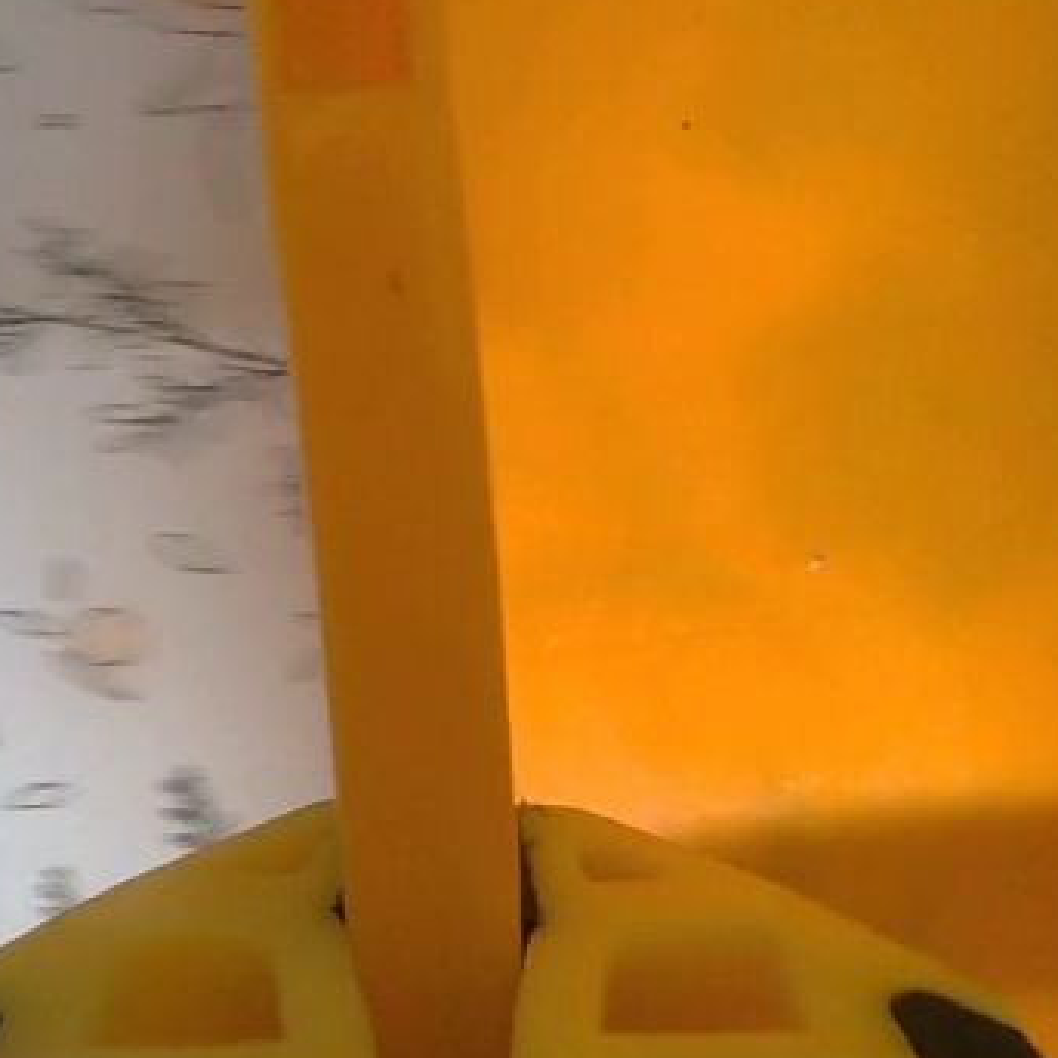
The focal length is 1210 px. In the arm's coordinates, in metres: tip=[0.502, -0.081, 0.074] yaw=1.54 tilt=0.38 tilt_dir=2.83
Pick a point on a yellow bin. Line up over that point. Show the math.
Yellow bin: pixel (831, 109)
Spot straight below the gripper: (443, 867)
Gap right in the image ≈ 0.053 m
Gap up in the image ≈ 0.067 m
Image right, in the arm's axes = (cos(yaw), sin(yaw)) = (cos(1.54), sin(1.54)) = (0.031, 1.000)
Image up, in the arm's axes = (-sin(yaw), cos(yaw)) = (-1.000, 0.031)
Move = gap right · image right + gap up · image up = 0.053 · (0.031, 1.000) + 0.067 · (-1.000, 0.031) = (-0.065, 0.055) m
New position = tip + move = (0.502, -0.081) + (-0.065, 0.055) = (0.437, -0.026) m
Distance to move = √((-0.065)² + 0.055²) = 0.085 m
Lined up before moving (within 0.02 m)? 0.085 ≥ 0.02, so no
